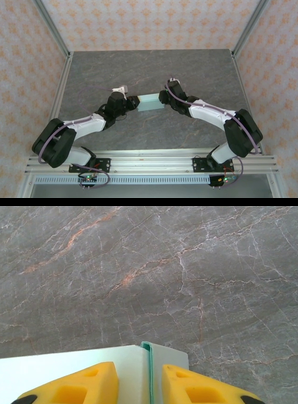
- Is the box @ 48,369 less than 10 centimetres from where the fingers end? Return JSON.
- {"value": true}
